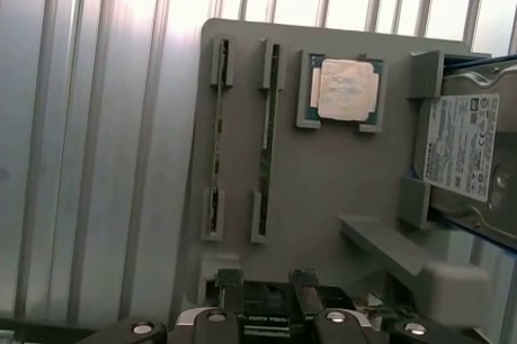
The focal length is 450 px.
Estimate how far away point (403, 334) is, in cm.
9.8
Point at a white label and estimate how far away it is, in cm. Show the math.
Position in the image: (461, 128)
Edge pixels: (455, 191), (466, 95)
Span in pixels = √((466 − 455)² + (191 − 95)²) = 97 px
Physical span ≈ 6.1 cm
Depth = focal length × physical span / span in pixels = 450 × 6.1 / 97 = 28.3 cm
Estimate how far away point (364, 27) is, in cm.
34.0
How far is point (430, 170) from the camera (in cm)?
31.2
